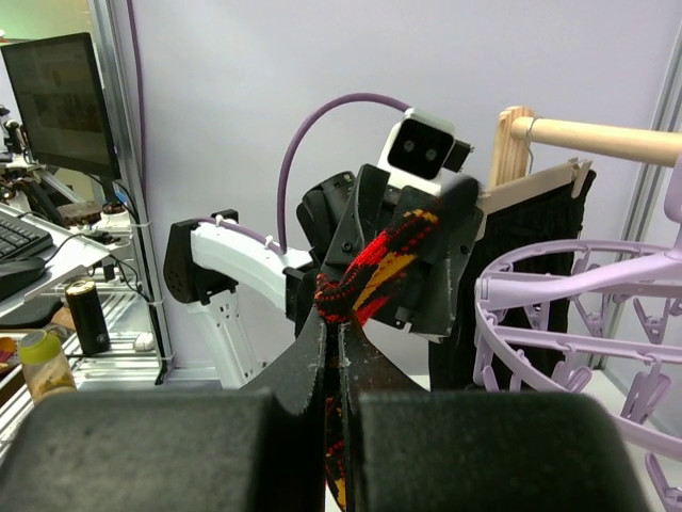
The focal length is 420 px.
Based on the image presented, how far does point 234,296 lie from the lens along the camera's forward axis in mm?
611

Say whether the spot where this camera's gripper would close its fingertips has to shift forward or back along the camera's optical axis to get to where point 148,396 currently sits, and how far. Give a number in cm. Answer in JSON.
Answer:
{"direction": "back", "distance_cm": 11.5}

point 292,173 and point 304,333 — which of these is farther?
point 292,173

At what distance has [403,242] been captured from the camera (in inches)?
5.31

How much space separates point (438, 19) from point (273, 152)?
14.61 inches

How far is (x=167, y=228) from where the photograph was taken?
33.22 inches

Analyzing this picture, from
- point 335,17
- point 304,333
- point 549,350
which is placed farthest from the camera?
point 335,17

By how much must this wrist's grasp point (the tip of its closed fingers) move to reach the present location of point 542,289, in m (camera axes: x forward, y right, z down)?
(0.252, 0.199, 0.011)

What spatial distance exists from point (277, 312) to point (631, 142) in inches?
28.57

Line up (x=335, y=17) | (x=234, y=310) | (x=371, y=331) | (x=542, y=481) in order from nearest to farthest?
(x=542, y=481), (x=234, y=310), (x=335, y=17), (x=371, y=331)

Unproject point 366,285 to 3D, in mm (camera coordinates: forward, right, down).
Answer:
(131, 8, 9)

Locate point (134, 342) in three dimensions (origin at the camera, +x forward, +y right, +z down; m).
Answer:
(1.036, -0.511, 0.214)

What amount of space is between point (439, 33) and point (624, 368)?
2.629ft

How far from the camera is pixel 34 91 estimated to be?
2.327 ft

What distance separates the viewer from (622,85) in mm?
762

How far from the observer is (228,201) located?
0.824 metres

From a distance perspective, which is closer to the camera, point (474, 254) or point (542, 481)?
point (542, 481)

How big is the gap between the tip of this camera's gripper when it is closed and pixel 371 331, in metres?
0.823

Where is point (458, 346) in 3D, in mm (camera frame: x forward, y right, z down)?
(511, 147, 109)

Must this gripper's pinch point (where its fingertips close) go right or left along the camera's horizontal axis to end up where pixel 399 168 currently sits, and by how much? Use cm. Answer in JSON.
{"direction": "right", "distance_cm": 4.9}

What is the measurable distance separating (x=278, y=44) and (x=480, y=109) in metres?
0.383

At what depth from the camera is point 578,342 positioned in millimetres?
357

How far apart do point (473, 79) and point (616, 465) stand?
0.826m

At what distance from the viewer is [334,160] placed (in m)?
0.801

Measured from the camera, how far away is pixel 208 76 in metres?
0.736

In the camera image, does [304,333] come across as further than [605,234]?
No

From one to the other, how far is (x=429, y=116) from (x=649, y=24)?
0.700 metres
